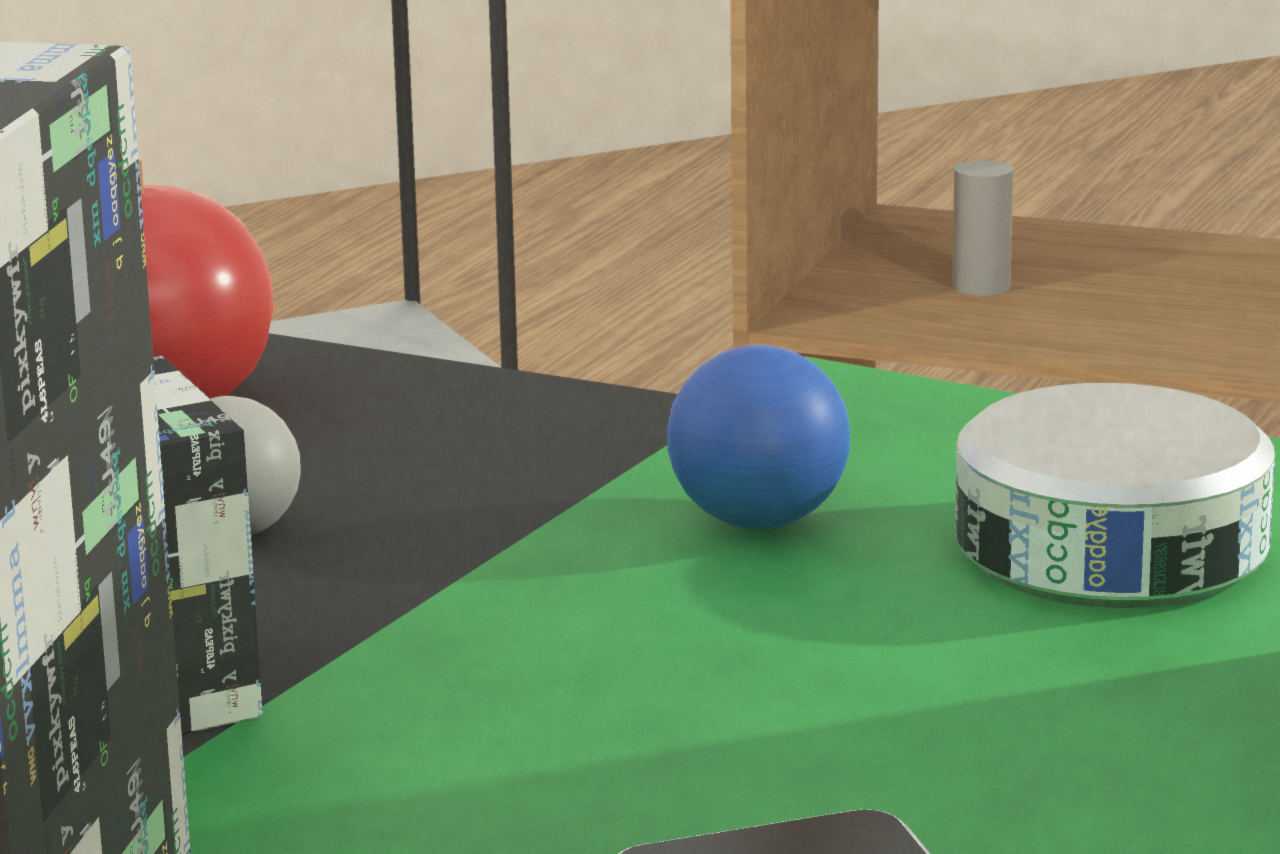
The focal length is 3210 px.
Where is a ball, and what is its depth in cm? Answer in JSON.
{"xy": [758, 436], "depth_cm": 86.8}
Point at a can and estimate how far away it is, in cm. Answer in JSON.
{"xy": [1114, 494], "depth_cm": 83.0}
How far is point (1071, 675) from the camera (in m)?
0.805
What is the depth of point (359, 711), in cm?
79.3
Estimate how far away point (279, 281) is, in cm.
309.9
